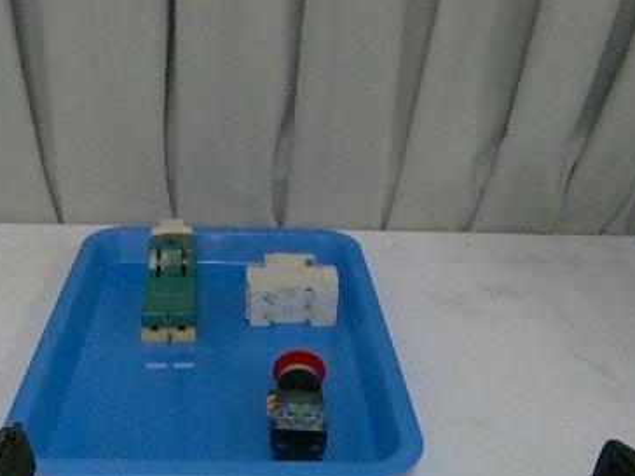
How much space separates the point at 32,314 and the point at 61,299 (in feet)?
0.175

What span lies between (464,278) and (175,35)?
1.182 ft

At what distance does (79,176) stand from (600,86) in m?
0.522

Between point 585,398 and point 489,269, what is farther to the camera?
point 489,269

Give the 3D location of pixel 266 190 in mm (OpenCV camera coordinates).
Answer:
(-55, -48, 726)

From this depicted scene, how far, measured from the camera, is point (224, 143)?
69.2 centimetres

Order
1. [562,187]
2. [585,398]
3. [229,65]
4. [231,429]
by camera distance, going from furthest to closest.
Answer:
[562,187], [229,65], [585,398], [231,429]

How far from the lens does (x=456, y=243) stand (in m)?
0.771

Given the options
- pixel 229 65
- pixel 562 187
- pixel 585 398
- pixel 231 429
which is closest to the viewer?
pixel 231 429

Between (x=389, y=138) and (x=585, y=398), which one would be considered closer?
(x=585, y=398)

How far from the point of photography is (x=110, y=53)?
0.635 metres

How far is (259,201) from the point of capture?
0.732m

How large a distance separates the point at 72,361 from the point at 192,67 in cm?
29.4

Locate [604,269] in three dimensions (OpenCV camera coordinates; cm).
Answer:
(28.7, 3.3, 73.7)

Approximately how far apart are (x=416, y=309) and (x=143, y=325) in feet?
0.812

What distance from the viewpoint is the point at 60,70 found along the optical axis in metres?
0.638

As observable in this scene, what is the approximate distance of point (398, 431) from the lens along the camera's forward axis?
44.8 cm

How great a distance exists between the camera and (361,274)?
62.9cm

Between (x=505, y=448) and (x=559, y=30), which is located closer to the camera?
(x=505, y=448)

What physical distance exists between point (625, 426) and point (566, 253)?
275mm

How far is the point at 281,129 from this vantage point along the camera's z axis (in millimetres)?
704

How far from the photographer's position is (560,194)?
756mm

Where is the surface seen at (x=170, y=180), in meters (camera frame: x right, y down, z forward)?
(-0.154, -0.060, 0.719)
